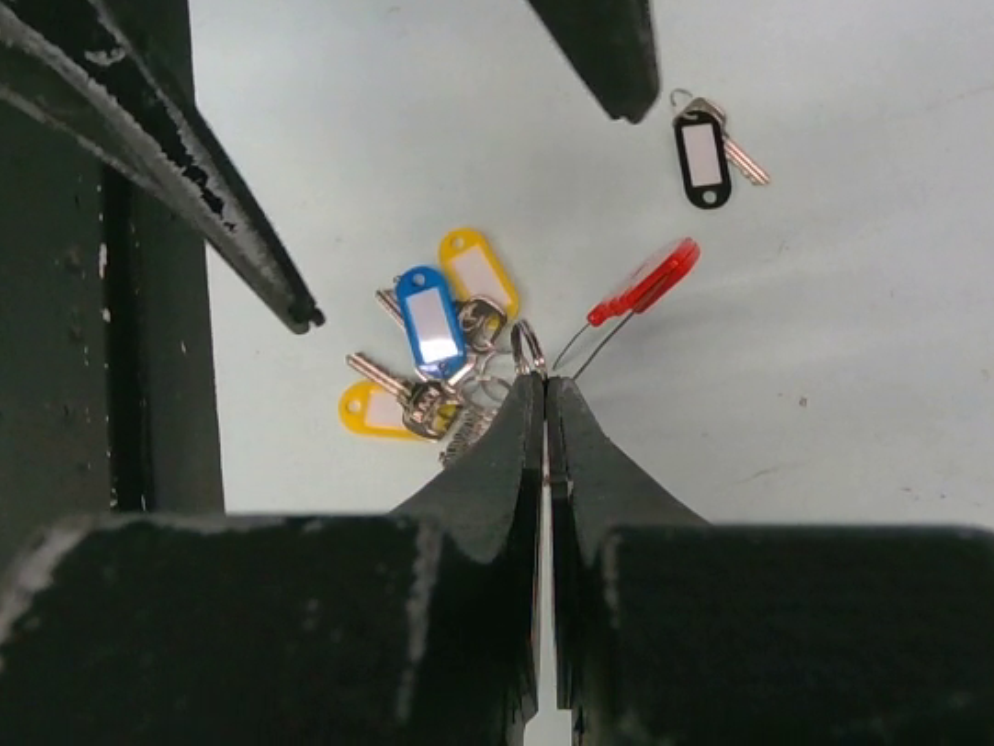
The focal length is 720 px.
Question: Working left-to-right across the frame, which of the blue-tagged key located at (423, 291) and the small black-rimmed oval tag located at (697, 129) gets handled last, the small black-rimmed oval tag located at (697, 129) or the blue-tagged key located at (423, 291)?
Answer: the small black-rimmed oval tag

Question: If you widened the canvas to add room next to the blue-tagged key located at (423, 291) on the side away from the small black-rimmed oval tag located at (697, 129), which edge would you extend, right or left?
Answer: left

